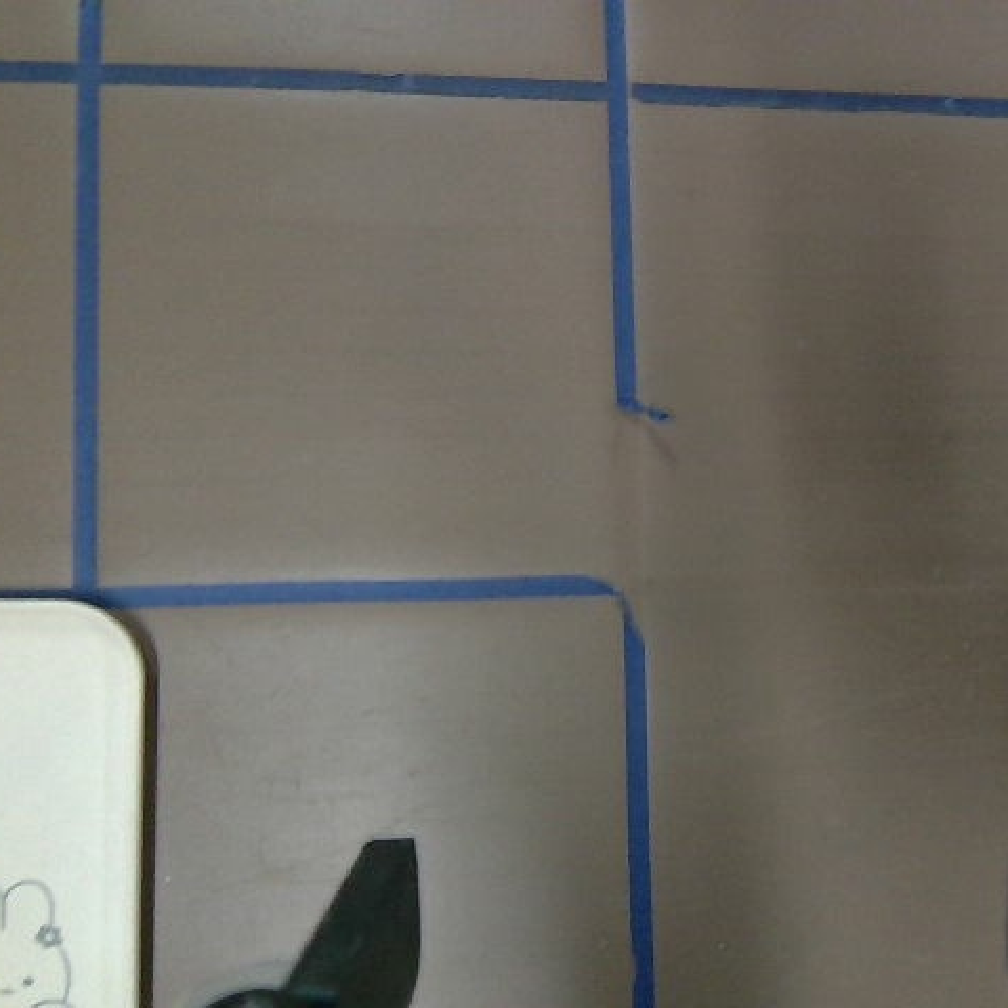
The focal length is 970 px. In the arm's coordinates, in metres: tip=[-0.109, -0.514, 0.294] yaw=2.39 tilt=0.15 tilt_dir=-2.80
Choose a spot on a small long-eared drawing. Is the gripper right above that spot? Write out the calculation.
Small long-eared drawing: at (19, 960)
Spot straight below the gripper: (637, 643)
Offset right in the picture: about -0.270 m
Offset up in the picture: about -0.127 m
Picture right, in the arm's axes = (cos(yaw), sin(yaw)) = (cos(2.39), sin(2.39)) = (-0.731, 0.683)
Picture up, in the arm's axes = (-sin(yaw), cos(yaw)) = (-0.683, -0.731)
Move = offset right * picture right + offset up * picture up = -0.270 * (-0.731, 0.683) + (-0.127) * (-0.683, -0.731) = (0.284, -0.092) m
Goal = tip + move = (-0.109, -0.514) + (0.284, -0.092) = (0.175, -0.606) m
Distance to move = sqrt(0.284^2 + (-0.092)^2) = 0.299 m
Lined up (within 0.02 m)? 0.299 >= 0.02, so no
